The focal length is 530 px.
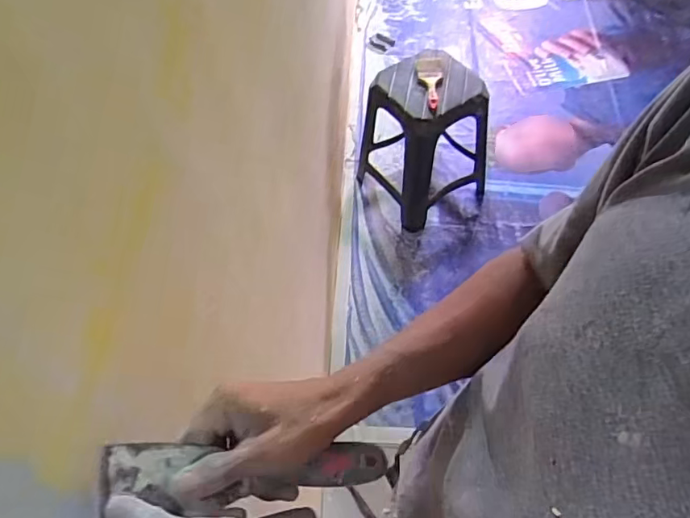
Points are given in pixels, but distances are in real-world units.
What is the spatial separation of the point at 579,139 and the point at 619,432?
79.05 inches

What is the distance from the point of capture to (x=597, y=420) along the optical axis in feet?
0.810

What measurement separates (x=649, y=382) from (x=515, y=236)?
1.595 meters

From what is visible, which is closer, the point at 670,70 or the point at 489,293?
the point at 489,293

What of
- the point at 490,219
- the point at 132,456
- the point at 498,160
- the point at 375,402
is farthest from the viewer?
the point at 498,160

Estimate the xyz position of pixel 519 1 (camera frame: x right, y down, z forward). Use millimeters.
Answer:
(814, -1202, 2492)

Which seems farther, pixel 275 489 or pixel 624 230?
pixel 275 489

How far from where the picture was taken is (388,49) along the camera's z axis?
2.337m

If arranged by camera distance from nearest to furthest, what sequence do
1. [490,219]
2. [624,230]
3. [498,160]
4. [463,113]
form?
1. [624,230]
2. [463,113]
3. [490,219]
4. [498,160]

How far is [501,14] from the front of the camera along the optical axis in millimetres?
2445

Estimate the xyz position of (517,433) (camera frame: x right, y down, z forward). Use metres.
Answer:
(0.100, 0.101, 0.310)

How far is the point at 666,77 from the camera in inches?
85.01

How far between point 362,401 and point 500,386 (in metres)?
0.098

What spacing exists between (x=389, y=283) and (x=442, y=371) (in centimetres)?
130.1

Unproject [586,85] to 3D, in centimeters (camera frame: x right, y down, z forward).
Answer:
(95.4, -68.4, 211.2)

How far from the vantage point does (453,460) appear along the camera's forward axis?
393 mm

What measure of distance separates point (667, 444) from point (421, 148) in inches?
54.48

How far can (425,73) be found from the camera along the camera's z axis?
5.178ft

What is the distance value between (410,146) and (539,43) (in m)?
1.225

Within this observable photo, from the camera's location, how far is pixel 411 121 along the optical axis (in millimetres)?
1466

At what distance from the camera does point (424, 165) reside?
1.589m

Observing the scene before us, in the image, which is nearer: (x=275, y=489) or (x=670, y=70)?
(x=275, y=489)

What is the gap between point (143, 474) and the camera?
341 millimetres
